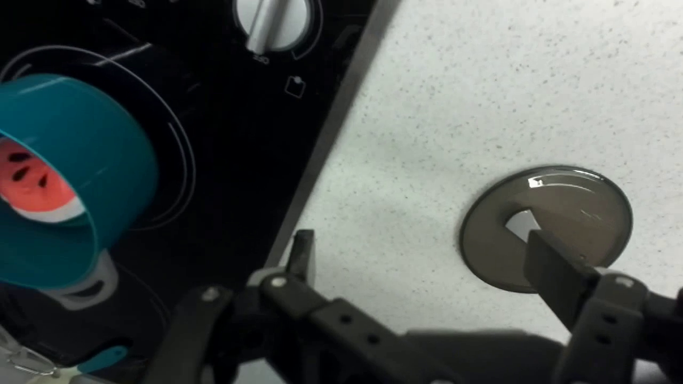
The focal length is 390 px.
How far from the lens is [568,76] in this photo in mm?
217

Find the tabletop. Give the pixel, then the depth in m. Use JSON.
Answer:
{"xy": [480, 96], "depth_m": 0.228}

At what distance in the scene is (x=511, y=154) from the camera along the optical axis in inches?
9.66

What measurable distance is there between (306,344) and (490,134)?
19.0cm

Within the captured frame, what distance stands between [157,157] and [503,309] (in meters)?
0.290

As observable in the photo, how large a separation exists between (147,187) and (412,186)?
17.7 cm

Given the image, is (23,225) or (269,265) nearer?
(23,225)

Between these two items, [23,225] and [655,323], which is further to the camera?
[23,225]

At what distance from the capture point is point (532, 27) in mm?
206

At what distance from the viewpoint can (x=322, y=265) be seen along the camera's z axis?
1.035 ft

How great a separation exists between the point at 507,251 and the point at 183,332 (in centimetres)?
24.4

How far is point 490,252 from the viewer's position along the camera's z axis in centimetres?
28.3

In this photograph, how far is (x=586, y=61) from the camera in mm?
212

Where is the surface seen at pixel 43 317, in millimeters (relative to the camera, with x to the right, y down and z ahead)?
(-301, 125, 394)

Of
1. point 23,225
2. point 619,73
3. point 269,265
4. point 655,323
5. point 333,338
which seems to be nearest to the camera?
point 333,338

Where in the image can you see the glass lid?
(576,214)

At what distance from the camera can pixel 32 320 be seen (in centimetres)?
39.8

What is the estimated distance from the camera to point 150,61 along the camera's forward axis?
0.238 metres

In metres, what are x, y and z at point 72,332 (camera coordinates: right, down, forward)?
(-0.278, 0.144, 0.404)
